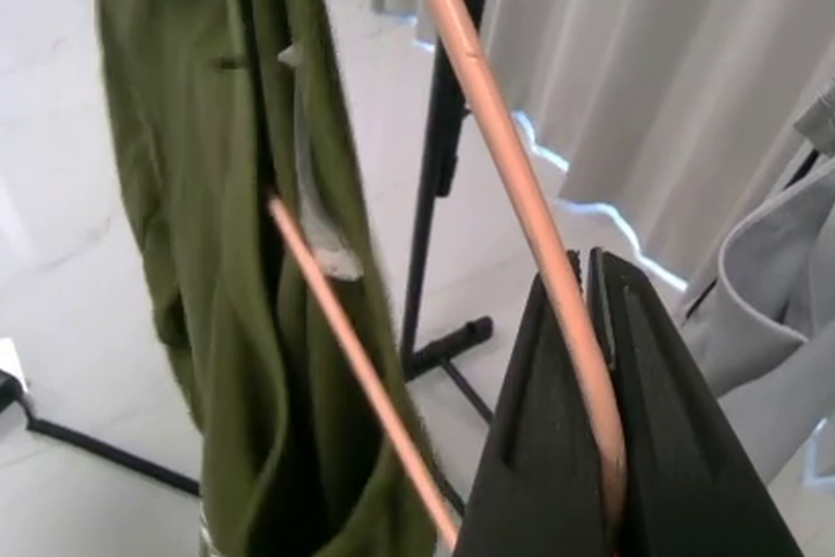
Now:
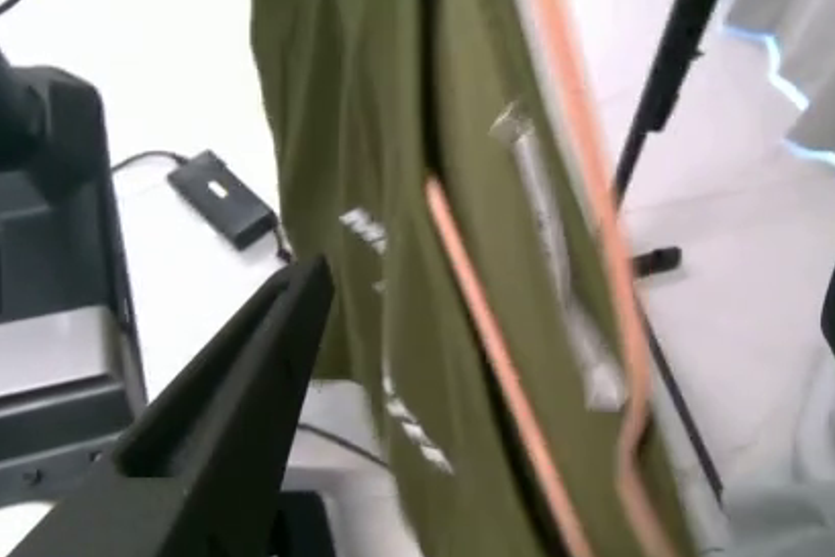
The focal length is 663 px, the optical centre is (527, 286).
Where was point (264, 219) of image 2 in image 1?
[1, 390]
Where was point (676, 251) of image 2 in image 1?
[487, 321]
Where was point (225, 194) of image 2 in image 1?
out of view
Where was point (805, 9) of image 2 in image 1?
[545, 84]
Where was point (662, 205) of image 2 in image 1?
[461, 280]
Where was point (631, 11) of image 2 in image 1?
[387, 107]
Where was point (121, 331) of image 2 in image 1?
out of view
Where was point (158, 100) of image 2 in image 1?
out of view
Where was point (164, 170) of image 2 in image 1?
out of view
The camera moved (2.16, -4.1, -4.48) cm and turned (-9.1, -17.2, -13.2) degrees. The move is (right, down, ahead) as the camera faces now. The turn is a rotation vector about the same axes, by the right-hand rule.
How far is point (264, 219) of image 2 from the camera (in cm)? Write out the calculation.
Match in image 1: (1, 390)
Lens distortion: small
Without the rotation = (1, 390) rotated by (9.1, 17.2, 13.2) degrees = (271, 194)
Parallax in y = 194 - 219 = -25 px
Pixels from centre = 194 - 286 = -92 px
Depth = (focal length * move down - pixels from centre * move ahead) / parallax = (663 * (-4.1) - (-92) * (-4.48)) / (-25) = (-2718.3 - 412.16) / (-25) = -3130.46 / (-25) = 125.2 cm
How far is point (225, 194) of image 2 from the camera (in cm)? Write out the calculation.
Match in image 1: out of view, so can't triangulate
Estimated depth: about 124.7 cm
